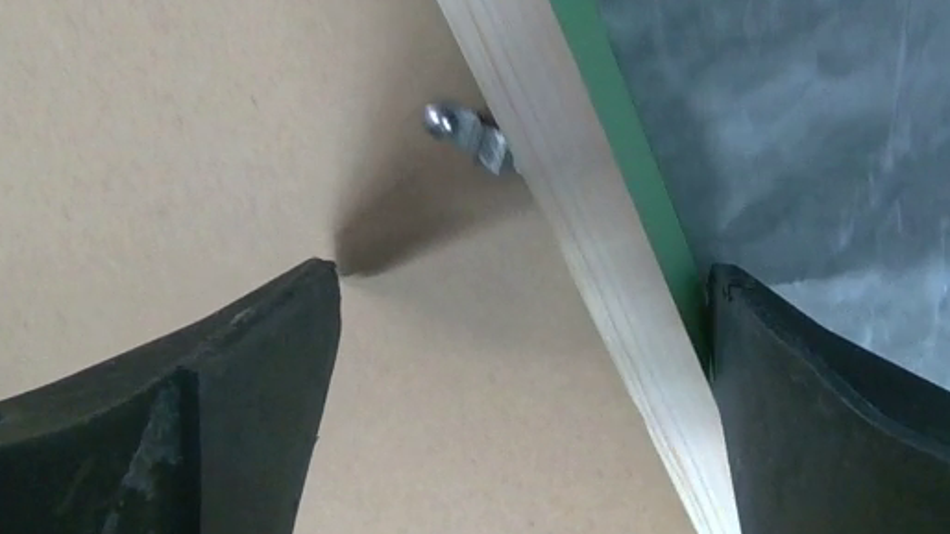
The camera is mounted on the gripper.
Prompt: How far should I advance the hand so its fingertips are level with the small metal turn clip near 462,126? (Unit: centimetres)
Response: 1.3 centimetres

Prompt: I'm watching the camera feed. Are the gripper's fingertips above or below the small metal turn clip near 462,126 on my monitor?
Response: below

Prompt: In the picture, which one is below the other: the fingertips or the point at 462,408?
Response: the point at 462,408

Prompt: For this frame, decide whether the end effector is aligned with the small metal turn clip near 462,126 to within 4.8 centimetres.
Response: yes

